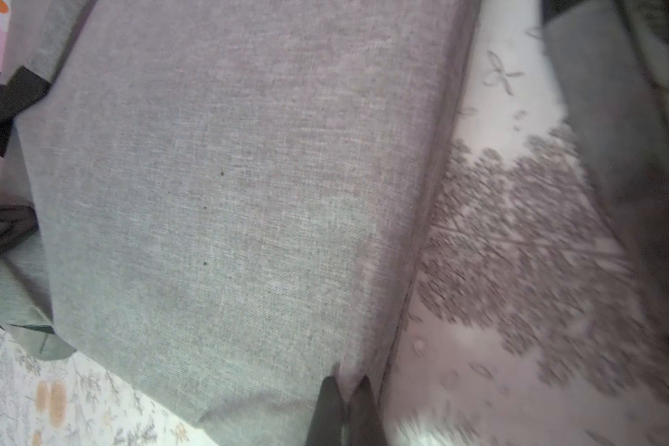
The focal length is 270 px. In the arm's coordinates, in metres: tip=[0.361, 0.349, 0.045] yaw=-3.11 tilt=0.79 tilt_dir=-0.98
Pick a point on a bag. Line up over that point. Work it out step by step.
Bag: at (233, 190)
Where the gripper would land: (377, 377)
Error right in the picture ≈ -0.042 m
Error up in the picture ≈ 0.072 m
Picture right, in the arm's axes = (cos(yaw), sin(yaw)) = (cos(-3.11), sin(-3.11)) = (-1.000, -0.032)
Picture up, in the arm's axes = (-sin(yaw), cos(yaw)) = (0.032, -1.000)
Move = error right × picture right + error up × picture up = -0.042 × (-1.000, -0.032) + 0.072 × (0.032, -1.000) = (0.044, -0.071) m
Goal = tip + move = (0.361, 0.349) + (0.044, -0.071) = (0.405, 0.278) m
Length of the move = √(0.044² + (-0.071)²) = 0.084 m
Lined up already (within 0.02 m)? 0.084 ≥ 0.02, so no
